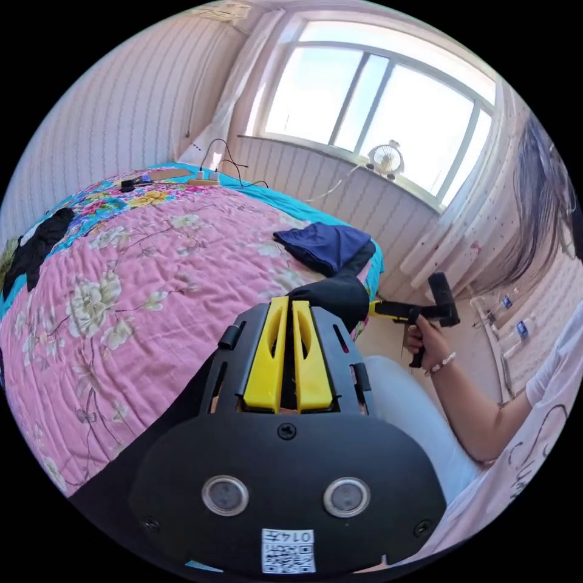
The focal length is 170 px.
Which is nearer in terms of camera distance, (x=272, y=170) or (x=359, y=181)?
(x=359, y=181)

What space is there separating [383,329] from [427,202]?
1299mm

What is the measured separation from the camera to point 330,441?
43 millimetres

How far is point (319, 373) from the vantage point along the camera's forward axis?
72 millimetres

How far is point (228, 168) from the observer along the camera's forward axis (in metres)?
1.759

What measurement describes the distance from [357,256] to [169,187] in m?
1.225

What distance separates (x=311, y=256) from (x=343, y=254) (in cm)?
14.1

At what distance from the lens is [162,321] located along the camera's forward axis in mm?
300

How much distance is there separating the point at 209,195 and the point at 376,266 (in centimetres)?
98.9

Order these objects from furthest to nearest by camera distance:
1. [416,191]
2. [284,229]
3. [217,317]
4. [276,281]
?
[416,191]
[284,229]
[276,281]
[217,317]

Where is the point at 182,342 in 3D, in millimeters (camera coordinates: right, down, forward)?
(-219, 88, 292)

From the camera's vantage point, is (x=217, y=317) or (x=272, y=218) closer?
(x=217, y=317)

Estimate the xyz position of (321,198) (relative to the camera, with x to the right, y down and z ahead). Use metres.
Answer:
(0.292, -1.026, 1.579)

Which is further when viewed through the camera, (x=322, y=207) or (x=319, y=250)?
(x=322, y=207)

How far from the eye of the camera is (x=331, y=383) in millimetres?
68

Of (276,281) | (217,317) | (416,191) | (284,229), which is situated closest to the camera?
(217,317)

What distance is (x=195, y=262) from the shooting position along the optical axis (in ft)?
1.474

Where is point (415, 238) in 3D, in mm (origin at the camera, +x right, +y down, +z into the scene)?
(1167, -569, 1332)

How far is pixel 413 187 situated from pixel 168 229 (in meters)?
1.993

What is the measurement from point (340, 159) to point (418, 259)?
3.893 feet

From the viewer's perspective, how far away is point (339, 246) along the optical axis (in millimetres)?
630

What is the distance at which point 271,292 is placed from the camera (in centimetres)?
45.1

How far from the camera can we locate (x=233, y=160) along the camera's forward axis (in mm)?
1730
